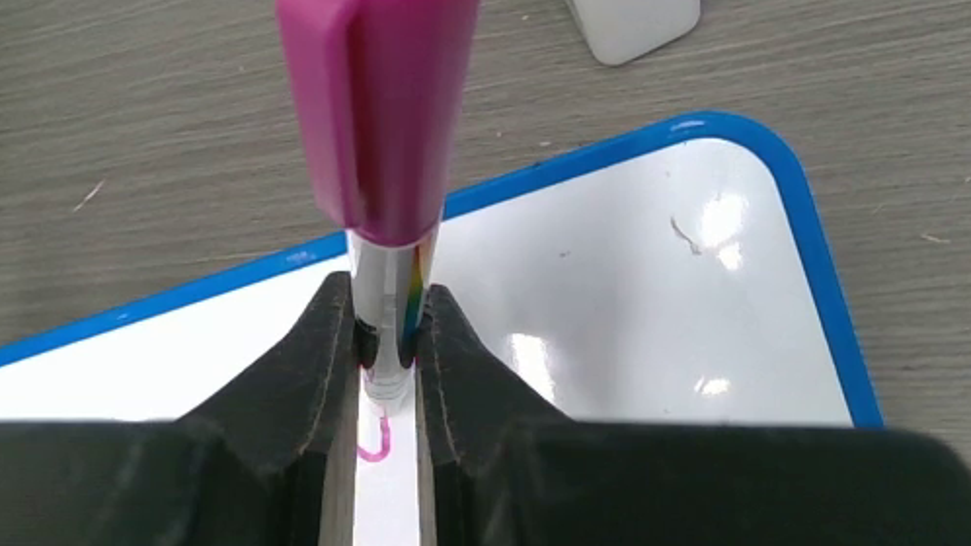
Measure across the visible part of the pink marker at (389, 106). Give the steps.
True span: about 1.4 cm
Edges: (293, 89), (454, 118)
Span in pixels = sqrt((454 - 293)^2 + (118 - 89)^2) = 164 px
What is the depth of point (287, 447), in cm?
7.0
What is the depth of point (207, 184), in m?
0.392
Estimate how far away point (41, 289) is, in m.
0.416
